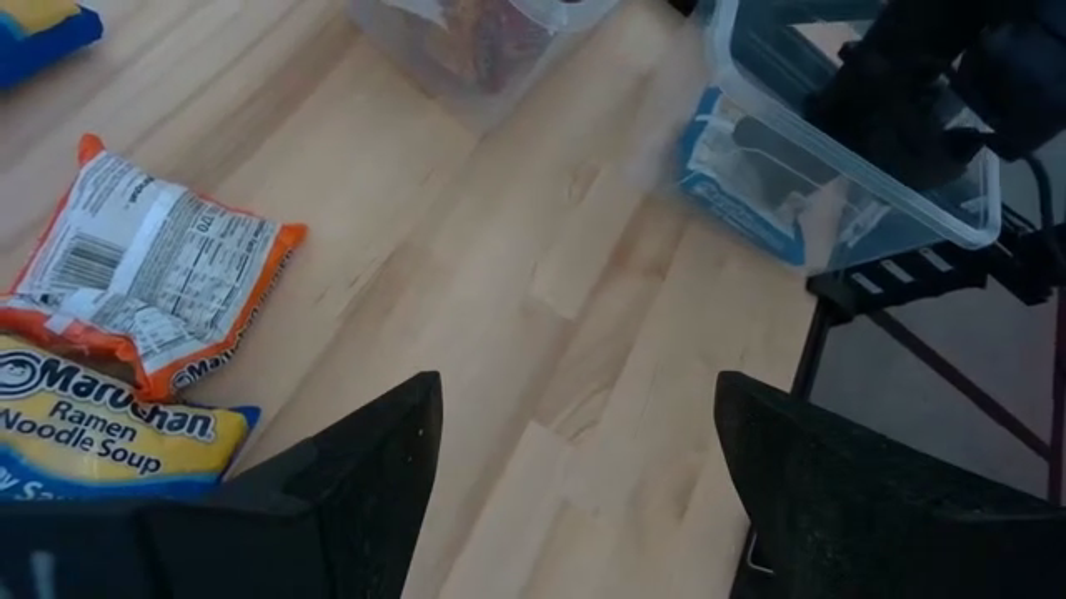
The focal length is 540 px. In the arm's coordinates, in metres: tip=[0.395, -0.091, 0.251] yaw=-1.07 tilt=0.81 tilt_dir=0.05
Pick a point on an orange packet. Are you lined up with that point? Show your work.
Orange packet: at (140, 275)
Spot straight below the gripper: (382, 471)
Gap right in the picture ~ -0.139 m
Gap up in the picture ~ 0.092 m
Picture right, in the arm's axes = (cos(yaw), sin(yaw)) = (cos(-1.07), sin(-1.07)) = (0.480, -0.877)
Picture up, in the arm's axes = (-sin(yaw), cos(yaw)) = (0.877, 0.480)
Move = gap right * picture right + gap up * picture up = -0.139 * (0.480, -0.877) + 0.092 * (0.877, 0.480) = (0.014, 0.166) m
Target = tip + move = (0.395, -0.091) + (0.014, 0.166) = (0.409, 0.075) m
Distance to move = sqrt(0.014**2 + 0.166**2) = 0.167 m
Lined up (within 0.02 m)? 0.167 >= 0.02, so no
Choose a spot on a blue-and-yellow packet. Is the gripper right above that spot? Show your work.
Blue-and-yellow packet: at (99, 443)
Spot straight below the gripper: (382, 471)
Gap right in the picture ~ -0.137 m
Gap up in the picture ~ 0.006 m
Picture right, in the arm's axes = (cos(yaw), sin(yaw)) = (cos(-1.07), sin(-1.07)) = (0.480, -0.877)
Picture up, in the arm's axes = (-sin(yaw), cos(yaw)) = (0.877, 0.480)
Move = gap right * picture right + gap up * picture up = -0.137 * (0.480, -0.877) + 0.006 * (0.877, 0.480) = (-0.060, 0.123) m
Target = tip + move = (0.395, -0.091) + (-0.060, 0.123) = (0.335, 0.032) m
Distance to move = sqrt((-0.060)**2 + 0.123**2) = 0.137 m
Lined up (within 0.02 m)? 0.137 >= 0.02, so no
